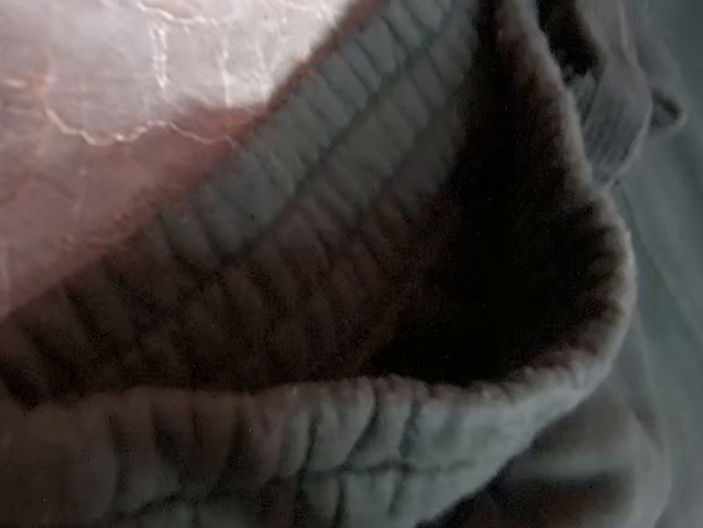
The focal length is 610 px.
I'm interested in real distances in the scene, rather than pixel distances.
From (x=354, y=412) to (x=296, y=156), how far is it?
5.5cm

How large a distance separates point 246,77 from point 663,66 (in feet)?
0.383

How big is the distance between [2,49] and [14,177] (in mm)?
19

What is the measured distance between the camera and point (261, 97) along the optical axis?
0.424 feet

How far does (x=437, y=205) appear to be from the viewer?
147 millimetres

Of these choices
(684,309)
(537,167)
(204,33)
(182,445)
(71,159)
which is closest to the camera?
(182,445)

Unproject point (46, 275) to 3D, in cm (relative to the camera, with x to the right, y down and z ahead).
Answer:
(-5.0, 0.2, 9.4)

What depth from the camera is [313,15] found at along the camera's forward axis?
5.54 inches

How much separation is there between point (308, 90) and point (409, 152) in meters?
0.027

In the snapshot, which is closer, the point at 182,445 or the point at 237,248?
the point at 182,445

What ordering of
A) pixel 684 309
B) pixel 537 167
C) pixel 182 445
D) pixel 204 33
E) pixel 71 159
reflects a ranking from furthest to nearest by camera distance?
1. pixel 684 309
2. pixel 537 167
3. pixel 204 33
4. pixel 71 159
5. pixel 182 445

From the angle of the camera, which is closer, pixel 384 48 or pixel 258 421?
pixel 258 421

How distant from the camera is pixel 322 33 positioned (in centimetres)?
14.2

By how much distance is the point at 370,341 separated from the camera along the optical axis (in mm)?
128

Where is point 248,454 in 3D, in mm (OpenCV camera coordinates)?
(-14, 24, 81)

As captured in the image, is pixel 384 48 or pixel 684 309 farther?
pixel 684 309

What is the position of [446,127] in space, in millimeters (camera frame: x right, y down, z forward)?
(20, -29, 152)

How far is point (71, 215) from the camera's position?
97 mm

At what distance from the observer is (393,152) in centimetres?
14.2

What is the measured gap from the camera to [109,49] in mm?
103

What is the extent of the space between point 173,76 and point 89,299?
0.046 metres

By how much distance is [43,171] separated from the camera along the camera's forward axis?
9.4 centimetres
